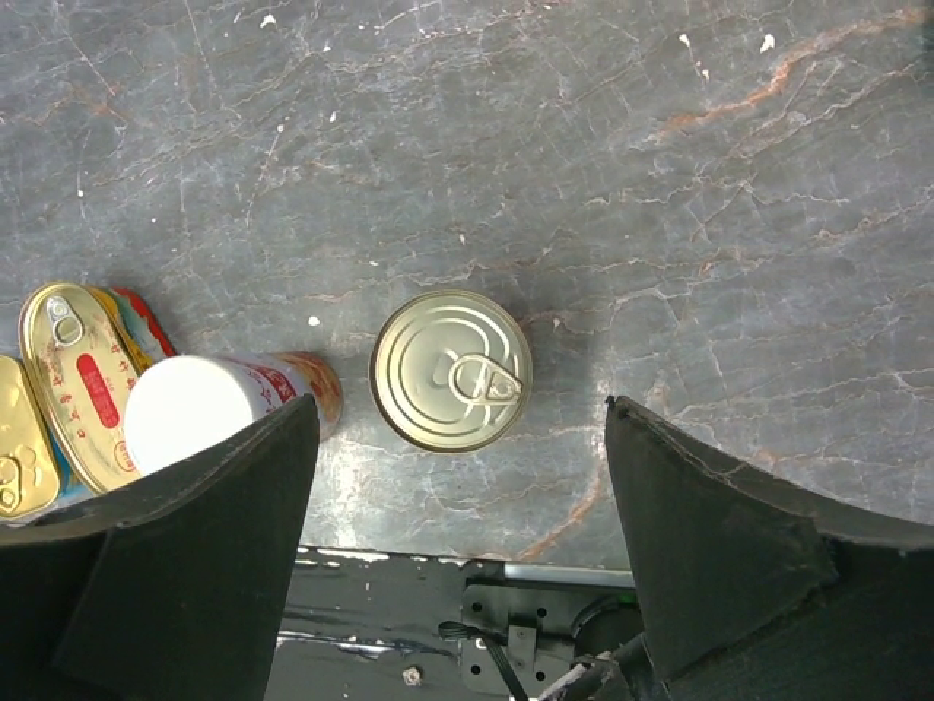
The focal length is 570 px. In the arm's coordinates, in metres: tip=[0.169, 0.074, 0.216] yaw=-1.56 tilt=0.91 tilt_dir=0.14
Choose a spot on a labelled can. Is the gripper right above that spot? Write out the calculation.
Labelled can: at (453, 357)
Where the gripper would land: (498, 391)
Offset right in the image ≈ -0.020 m
Offset up in the image ≈ 0.015 m
Image right, in the arm's axes = (cos(yaw), sin(yaw)) = (cos(-1.56), sin(-1.56)) = (0.011, -1.000)
Image up, in the arm's axes = (-sin(yaw), cos(yaw)) = (1.000, 0.011)
Move = offset right · image right + offset up · image up = -0.020 · (0.011, -1.000) + 0.015 · (1.000, 0.011) = (0.015, 0.020) m
Goal = tip + move = (0.169, 0.074) + (0.015, 0.020) = (0.184, 0.094) m
Distance to move = √(0.015² + 0.020²) = 0.025 m
Lined up (within 0.02 m)? 0.025 ≥ 0.02, so no
